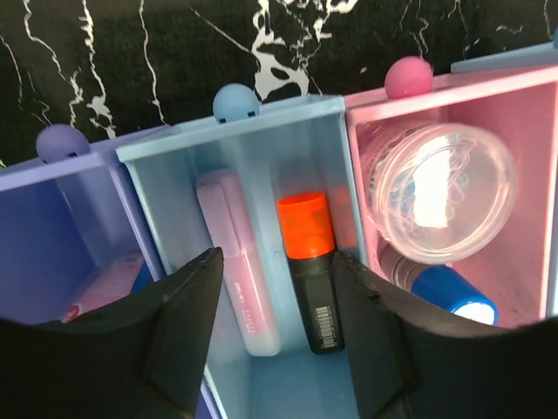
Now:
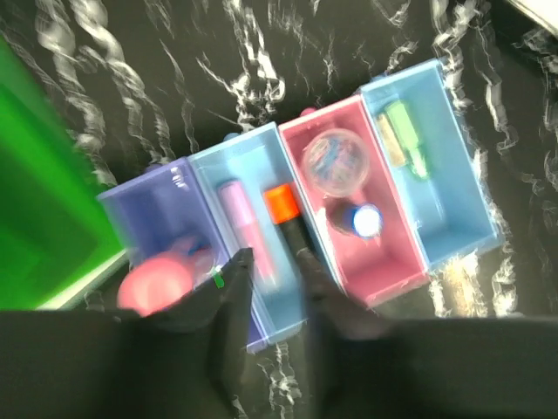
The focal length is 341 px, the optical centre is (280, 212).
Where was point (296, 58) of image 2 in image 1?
out of view
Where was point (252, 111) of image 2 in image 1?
[285, 32]
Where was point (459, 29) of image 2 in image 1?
out of view
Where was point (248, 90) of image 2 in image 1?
out of view
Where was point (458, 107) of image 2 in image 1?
out of view
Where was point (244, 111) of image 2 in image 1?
[269, 28]
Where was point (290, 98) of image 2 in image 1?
[369, 16]
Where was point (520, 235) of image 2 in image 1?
out of view
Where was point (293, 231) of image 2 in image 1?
[317, 277]
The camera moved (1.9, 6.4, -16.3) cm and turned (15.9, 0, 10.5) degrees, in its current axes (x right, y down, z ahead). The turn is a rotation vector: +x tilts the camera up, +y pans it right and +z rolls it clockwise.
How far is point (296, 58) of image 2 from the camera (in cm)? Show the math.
In image 1: out of view, so can't triangulate
Estimated depth ≈ 35.0 cm
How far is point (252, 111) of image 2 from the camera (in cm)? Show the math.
In image 1: (285, 32)
Lens distortion: small
Without the rotation = (285, 32) rotated by (-15.9, 0, -10.5) degrees = (263, 141)
Parallax in y = 141 − 111 = 30 px
Pixels from centre = 141 − 212 = -71 px
Depth = (focal length × move down − pixels from centre × move ahead) ÷ parallax = (341 × 6.4 − (-71) × (-16.3)) ÷ 30 = (2182.4 − 1157.3) ÷ 30 = 1025.1 ÷ 30 = 34.2 cm
